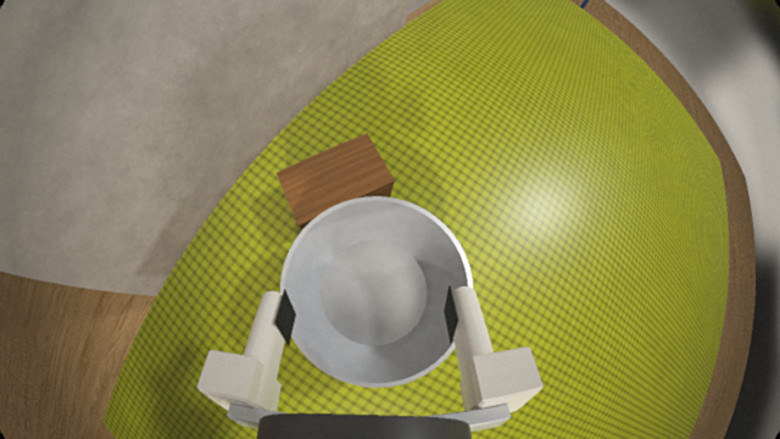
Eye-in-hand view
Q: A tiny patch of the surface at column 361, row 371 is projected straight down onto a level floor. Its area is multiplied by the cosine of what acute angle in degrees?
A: Roughly 85 deg.
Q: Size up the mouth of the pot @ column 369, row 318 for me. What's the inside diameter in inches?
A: Roughly 5.0in.
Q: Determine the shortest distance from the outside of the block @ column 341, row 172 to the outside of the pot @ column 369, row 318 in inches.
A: Roughly 0.5in.
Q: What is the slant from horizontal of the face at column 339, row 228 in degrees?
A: Roughly 78 deg.
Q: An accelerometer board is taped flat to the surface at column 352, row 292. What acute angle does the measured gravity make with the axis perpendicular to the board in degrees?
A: Roughly 0 deg.
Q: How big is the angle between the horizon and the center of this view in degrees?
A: Roughly 73 deg.
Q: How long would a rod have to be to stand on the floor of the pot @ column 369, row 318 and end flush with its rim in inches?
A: Roughly 2.7in.
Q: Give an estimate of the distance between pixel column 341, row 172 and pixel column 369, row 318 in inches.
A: Roughly 5.3in.
